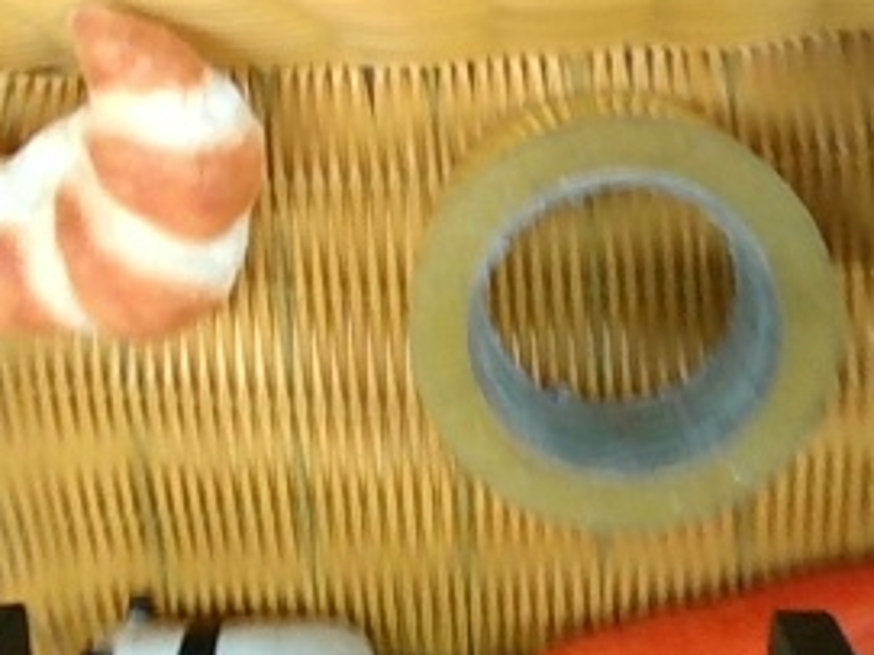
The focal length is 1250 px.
Hooking the tape at [665, 456] and towing it rightward across the picture would take it which way, toward the centre or away from the centre?
A) away from the centre B) toward the centre
Answer: A
Should a planner that only sees the right half of the picture be able to grasp the tape at [665, 456]?
A) no B) yes
Answer: B
